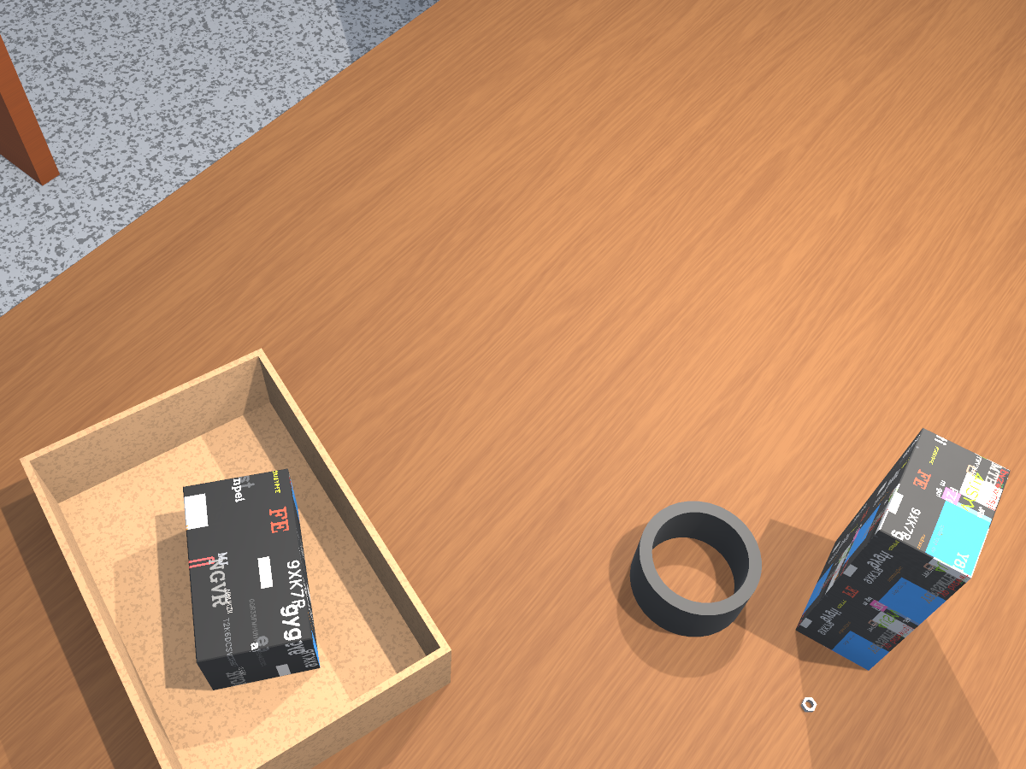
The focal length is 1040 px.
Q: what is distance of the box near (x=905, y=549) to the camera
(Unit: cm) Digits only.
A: 67.5
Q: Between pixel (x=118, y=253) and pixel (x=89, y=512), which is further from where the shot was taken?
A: pixel (x=118, y=253)
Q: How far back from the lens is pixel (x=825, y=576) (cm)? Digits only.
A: 82.1
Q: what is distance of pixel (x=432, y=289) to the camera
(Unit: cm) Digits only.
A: 99.7
